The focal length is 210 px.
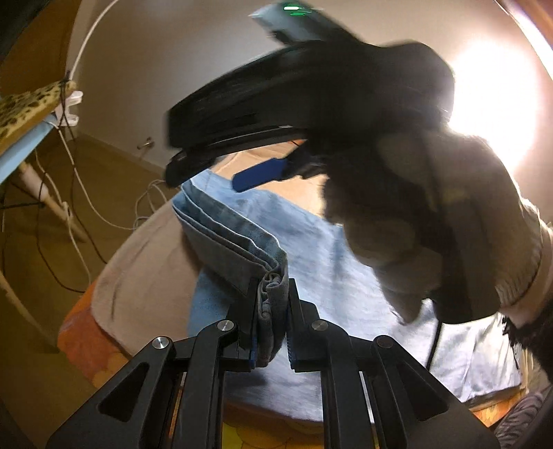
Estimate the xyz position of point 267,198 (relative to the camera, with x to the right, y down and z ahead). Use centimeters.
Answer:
(-0.6, -3.8, 25.6)

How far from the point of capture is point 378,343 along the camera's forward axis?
6.2 cm

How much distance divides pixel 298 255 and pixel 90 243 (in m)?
0.629

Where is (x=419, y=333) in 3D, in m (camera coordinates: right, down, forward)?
(0.160, 0.113, 0.172)

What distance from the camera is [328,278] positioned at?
0.199 m

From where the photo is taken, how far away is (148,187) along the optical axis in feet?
2.315

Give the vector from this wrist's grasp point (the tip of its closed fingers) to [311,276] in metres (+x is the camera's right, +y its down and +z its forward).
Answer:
(0.037, 0.010, 0.068)

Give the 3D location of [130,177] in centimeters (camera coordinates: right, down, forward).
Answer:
(-57.3, -21.1, 70.8)

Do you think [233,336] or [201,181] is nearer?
[233,336]

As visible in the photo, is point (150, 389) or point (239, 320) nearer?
point (150, 389)

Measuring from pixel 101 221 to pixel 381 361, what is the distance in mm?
767

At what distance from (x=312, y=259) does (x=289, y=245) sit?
28 millimetres

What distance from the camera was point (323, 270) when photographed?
0.676 ft

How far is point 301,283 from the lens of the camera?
190 millimetres

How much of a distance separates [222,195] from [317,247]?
0.395ft

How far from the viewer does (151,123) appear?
0.654 metres

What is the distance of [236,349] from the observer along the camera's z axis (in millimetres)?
69

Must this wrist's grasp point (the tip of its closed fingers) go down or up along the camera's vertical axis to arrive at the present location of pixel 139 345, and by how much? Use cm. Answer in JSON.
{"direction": "down", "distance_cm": 5.5}

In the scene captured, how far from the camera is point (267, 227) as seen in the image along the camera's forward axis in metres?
0.227

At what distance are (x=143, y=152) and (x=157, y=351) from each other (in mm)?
923

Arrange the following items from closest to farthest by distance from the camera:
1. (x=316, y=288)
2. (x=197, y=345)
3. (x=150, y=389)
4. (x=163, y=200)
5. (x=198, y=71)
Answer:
(x=150, y=389)
(x=197, y=345)
(x=316, y=288)
(x=198, y=71)
(x=163, y=200)

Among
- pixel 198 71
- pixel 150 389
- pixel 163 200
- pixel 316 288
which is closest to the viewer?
pixel 150 389

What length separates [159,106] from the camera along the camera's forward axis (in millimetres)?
605

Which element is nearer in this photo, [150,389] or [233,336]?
[150,389]

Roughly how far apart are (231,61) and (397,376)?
2.310 feet

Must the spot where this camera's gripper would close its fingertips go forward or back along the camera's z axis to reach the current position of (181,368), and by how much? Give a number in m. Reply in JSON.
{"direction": "back", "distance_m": 0.069}

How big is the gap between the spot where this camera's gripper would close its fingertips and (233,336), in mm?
59
